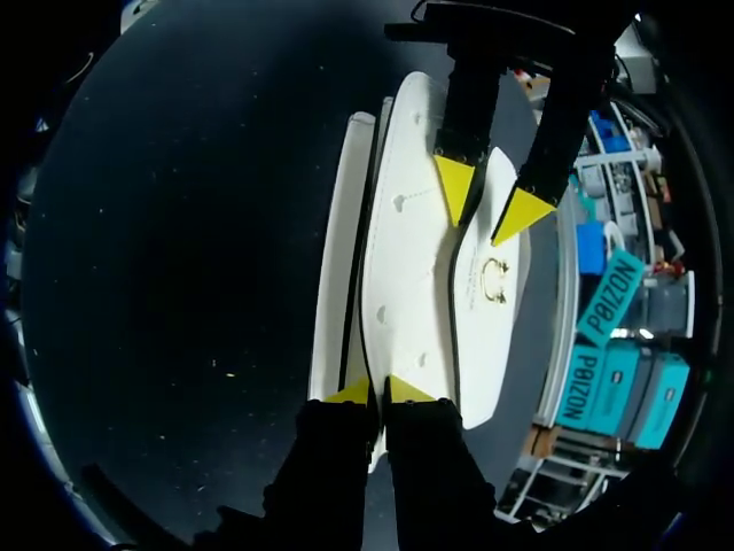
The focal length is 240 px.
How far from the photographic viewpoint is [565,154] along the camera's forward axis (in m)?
0.08

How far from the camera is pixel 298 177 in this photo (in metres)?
0.11

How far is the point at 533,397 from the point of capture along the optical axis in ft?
1.20

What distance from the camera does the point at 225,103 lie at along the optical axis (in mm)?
83

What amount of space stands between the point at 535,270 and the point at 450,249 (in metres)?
0.27

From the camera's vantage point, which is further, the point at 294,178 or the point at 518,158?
the point at 518,158

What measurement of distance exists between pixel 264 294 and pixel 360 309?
0.05 metres

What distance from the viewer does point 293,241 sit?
0.373ft

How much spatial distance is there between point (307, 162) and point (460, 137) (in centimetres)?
8.0

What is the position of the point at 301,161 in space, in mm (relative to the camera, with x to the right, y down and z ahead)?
(-42, -66, 113)

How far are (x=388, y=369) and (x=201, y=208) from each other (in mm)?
115

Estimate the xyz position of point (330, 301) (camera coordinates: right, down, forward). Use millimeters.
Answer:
(-26, 8, 126)

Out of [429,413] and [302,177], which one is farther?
[302,177]

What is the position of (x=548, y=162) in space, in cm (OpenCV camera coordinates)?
(8.1, -5.9, 8.5)

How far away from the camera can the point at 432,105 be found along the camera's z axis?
0.11m

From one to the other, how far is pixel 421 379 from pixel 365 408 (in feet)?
0.17

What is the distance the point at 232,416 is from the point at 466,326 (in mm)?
134

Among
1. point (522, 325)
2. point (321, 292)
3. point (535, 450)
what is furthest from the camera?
point (535, 450)

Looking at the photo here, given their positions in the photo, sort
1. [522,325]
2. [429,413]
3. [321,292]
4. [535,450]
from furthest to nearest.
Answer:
[535,450]
[522,325]
[321,292]
[429,413]

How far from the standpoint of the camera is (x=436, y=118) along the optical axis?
0.356 feet

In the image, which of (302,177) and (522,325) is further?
(522,325)

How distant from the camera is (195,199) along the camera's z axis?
0.272 feet

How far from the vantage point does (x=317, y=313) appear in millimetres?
122
